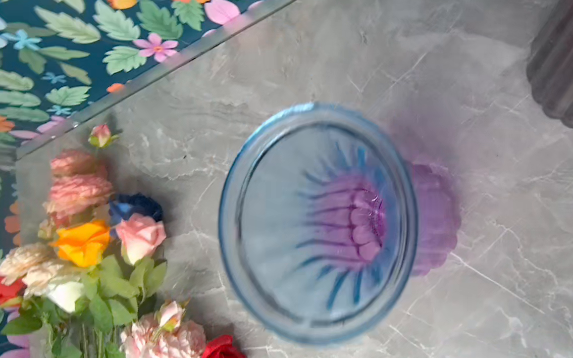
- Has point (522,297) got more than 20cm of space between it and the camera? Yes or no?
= Yes.
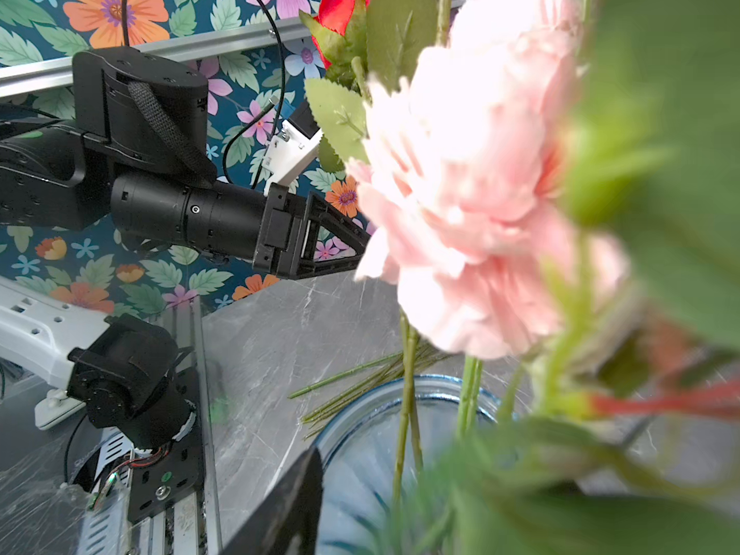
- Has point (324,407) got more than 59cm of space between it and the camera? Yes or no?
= No.
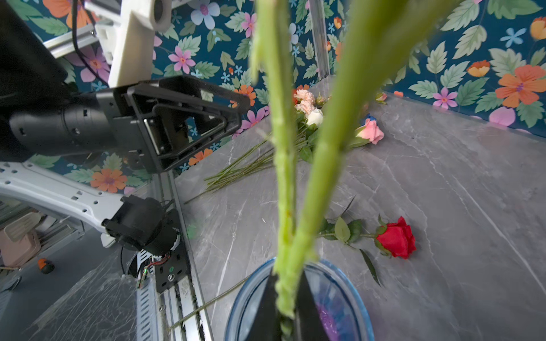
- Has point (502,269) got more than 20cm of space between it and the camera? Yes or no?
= Yes.
